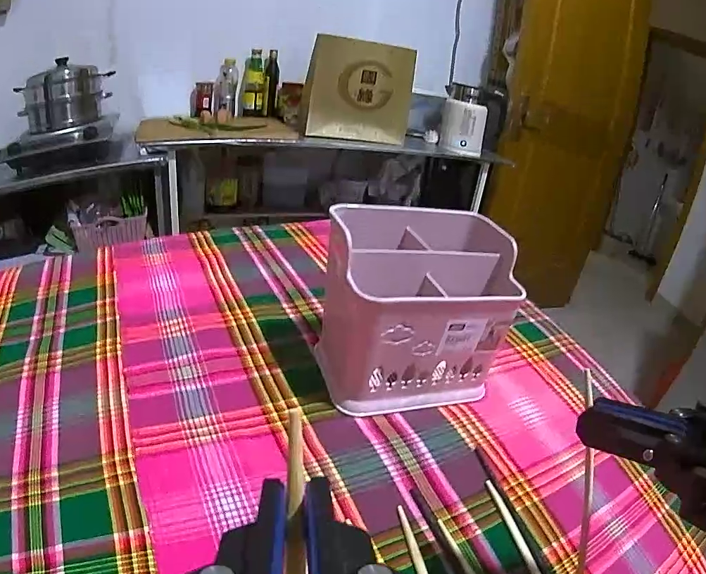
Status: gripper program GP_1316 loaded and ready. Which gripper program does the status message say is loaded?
The loaded gripper program is GP_1316.
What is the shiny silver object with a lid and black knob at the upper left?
A metal steamer pot
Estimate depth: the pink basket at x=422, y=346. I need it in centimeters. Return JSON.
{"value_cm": 32.4}
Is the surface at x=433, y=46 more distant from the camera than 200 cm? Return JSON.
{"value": false}
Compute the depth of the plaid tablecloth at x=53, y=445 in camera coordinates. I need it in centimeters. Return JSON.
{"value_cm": 25.2}
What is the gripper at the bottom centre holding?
A light wooden chopstick
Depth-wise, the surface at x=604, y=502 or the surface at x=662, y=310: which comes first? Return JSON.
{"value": "surface at x=604, y=502"}
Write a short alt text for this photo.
Two robot grippers hold chopsticks near a pink divided utensil holder on a bright checked cloth.
